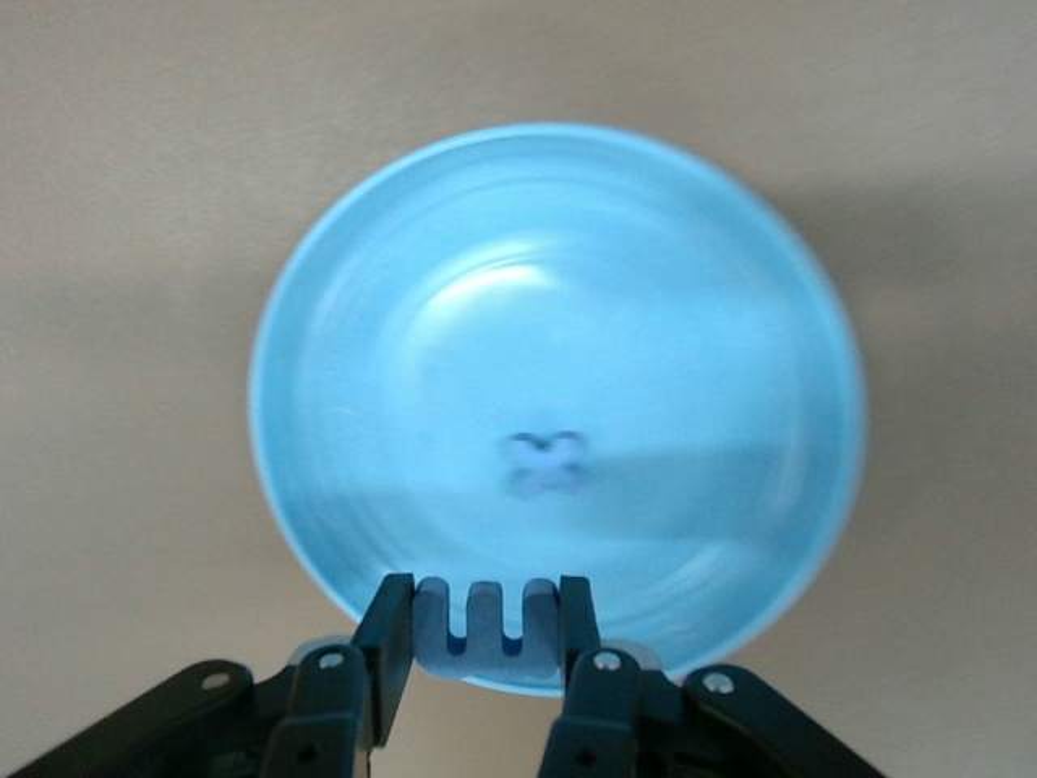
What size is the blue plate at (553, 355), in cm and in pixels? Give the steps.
Actual span ≈ 19.5 cm
Edges: (259, 332), (862, 442)
Span in the image = sqrt((862 - 259)^2 + (442 - 332)^2) = 613 px
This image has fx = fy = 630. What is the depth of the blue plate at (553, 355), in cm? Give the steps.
Depth = focal length * actual span / span in the image = 630 * 19.5 / 613 = 20.0 cm
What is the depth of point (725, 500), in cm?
22.6
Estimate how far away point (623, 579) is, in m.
0.24
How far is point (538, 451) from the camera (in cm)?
22.9
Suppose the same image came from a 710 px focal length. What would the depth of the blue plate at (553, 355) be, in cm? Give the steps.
Depth = focal length * actual span / span in the image = 710 * 19.5 / 613 = 22.6 cm
